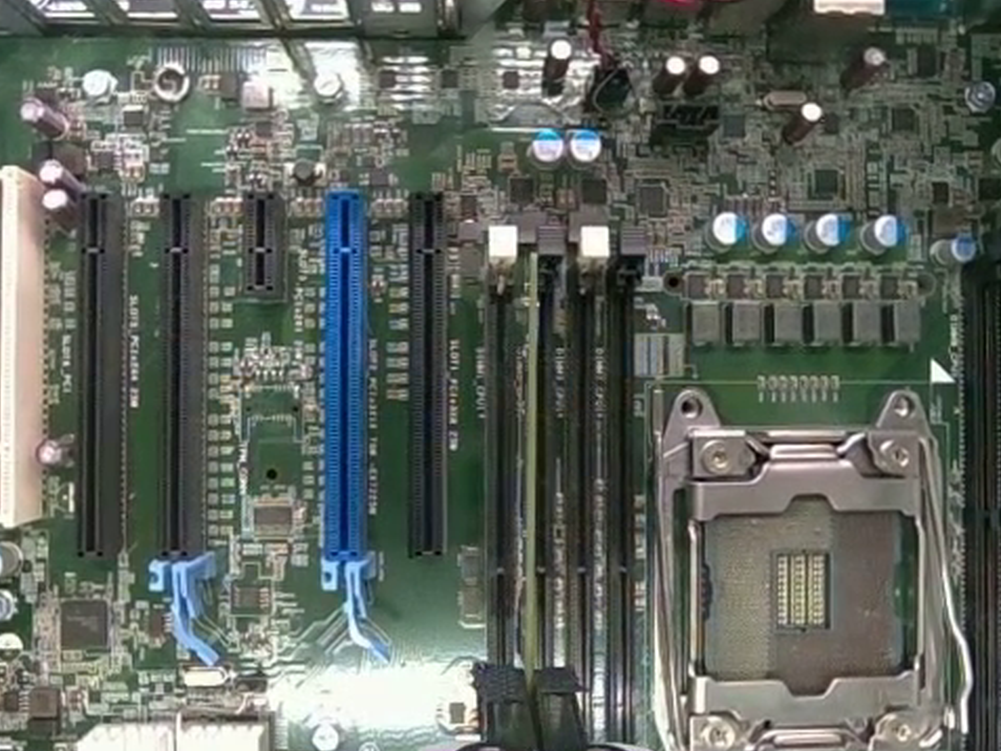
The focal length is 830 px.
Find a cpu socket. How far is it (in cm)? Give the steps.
Pixel: (808, 638)
Edges: (653, 587), (951, 587)
Size in the image = 951 - 653 = 298 px
Actual size ≈ 7.7 cm
Distance from the camera = focal length × actual size / size in the image = 830 × 7.7 / 298 = 21.4 cm
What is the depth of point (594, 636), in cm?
21.0
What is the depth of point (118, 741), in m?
0.200
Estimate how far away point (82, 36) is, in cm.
21.1
